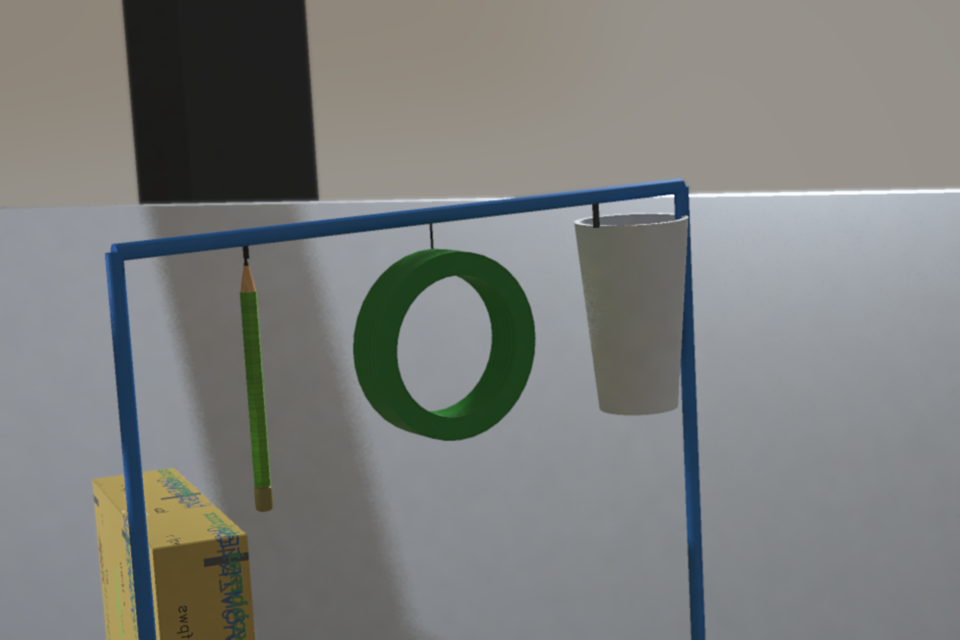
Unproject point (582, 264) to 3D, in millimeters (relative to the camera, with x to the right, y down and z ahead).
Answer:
(60, -32, 1064)

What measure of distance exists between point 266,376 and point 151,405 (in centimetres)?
13.1

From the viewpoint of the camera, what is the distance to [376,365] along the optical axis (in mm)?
946

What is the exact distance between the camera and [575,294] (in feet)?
5.132

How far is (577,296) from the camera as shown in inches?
61.57

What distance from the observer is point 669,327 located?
105.7 centimetres

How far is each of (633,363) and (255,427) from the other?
0.781 ft

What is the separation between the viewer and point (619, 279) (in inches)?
41.14

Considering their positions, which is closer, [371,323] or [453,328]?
[371,323]

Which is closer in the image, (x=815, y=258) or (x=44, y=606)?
(x=815, y=258)

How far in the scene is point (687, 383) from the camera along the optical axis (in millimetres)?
1088

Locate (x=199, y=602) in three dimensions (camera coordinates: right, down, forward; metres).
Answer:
(-0.159, 0.160, 1.038)

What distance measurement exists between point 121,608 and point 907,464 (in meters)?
0.665

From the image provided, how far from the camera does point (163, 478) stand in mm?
1189

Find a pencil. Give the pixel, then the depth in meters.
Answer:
[255, 392], 0.932 meters

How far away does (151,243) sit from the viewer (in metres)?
0.894

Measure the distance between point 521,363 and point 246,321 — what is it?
159 mm

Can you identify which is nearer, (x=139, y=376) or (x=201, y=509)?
(x=201, y=509)
